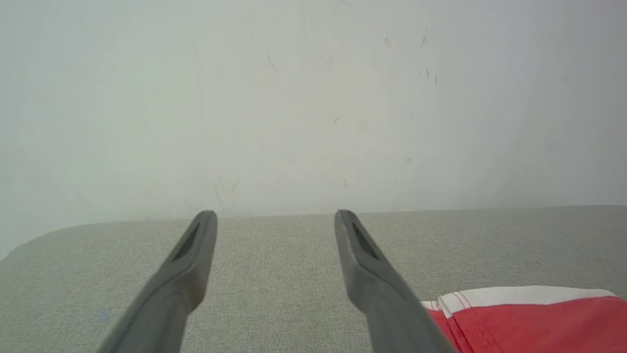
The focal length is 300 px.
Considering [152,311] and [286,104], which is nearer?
[152,311]

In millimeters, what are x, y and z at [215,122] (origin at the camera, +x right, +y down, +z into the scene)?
(-184, -101, 553)

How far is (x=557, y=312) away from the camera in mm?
245

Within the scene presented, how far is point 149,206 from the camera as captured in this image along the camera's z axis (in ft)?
1.980

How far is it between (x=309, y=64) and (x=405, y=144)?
9.56 inches

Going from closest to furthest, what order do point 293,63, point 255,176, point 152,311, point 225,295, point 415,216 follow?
point 152,311 → point 225,295 → point 415,216 → point 293,63 → point 255,176

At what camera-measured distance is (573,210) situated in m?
0.520

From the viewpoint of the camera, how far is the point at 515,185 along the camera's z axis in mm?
675

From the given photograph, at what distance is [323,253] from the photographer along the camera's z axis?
36.1 cm

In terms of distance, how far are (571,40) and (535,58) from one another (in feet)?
0.234

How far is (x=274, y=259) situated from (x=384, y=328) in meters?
0.292

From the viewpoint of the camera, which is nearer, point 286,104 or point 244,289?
point 244,289

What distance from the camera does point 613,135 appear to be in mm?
654

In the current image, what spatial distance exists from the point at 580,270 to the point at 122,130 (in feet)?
2.363

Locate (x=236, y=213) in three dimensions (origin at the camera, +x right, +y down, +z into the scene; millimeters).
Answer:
(-168, 79, 630)

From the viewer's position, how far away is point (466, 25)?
54.1cm

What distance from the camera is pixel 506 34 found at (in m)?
0.554
